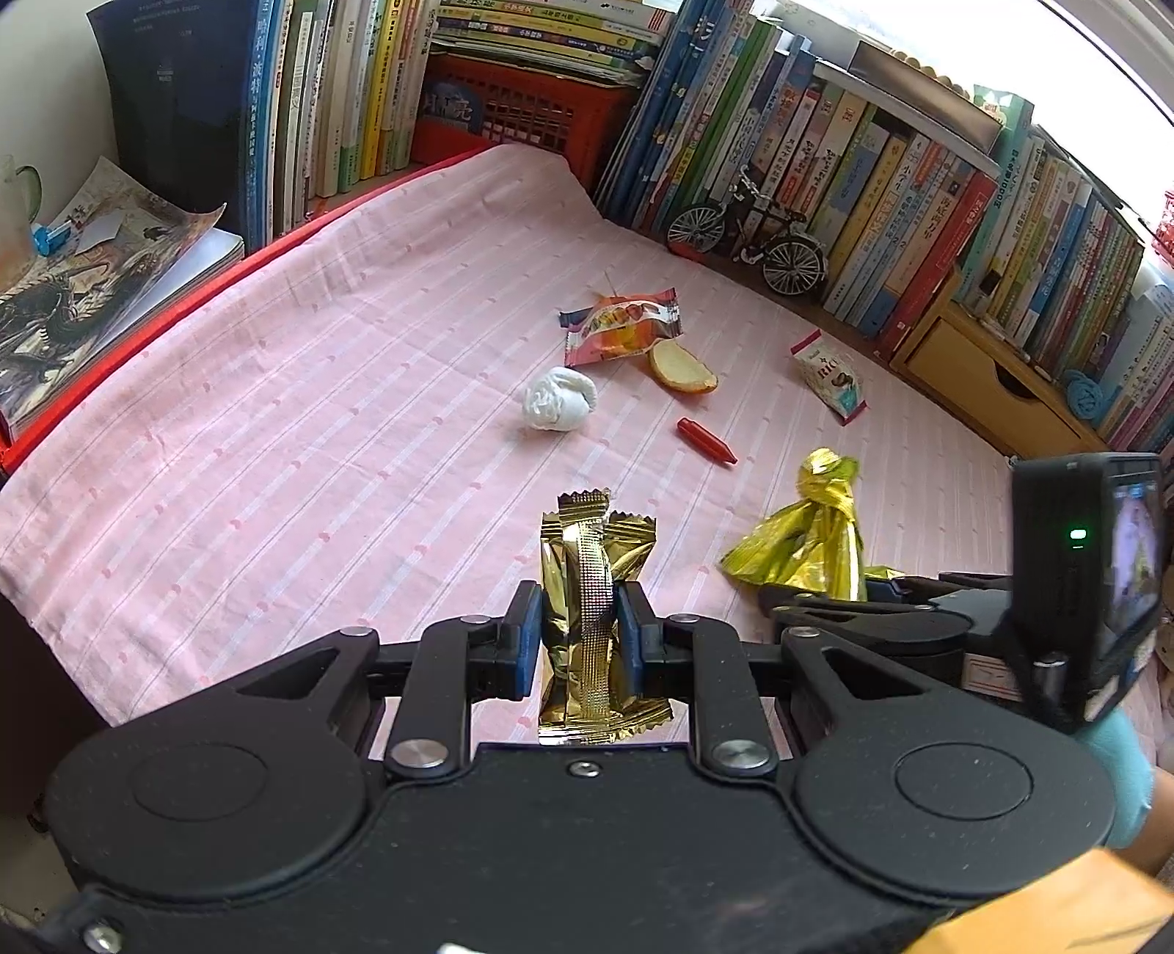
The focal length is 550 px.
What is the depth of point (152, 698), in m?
0.177
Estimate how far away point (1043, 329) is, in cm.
43.8
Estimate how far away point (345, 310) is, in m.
0.348
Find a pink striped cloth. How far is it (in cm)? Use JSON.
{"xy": [320, 455], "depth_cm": 27.7}
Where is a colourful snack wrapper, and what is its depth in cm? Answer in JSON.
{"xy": [829, 376], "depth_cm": 41.7}
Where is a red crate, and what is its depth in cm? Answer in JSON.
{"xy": [569, 117], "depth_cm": 45.7}
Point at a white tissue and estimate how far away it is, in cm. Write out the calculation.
Location: (560, 398)
Edges: (557, 430), (562, 367)
Apparent size = sqrt((562 - 557)^2 + (430 - 367)^2) = 63 px
Actual size ≈ 3.7 cm
Distance = focal length * actual size / apparent size = 550 * 3.7 / 63 = 32.3 cm
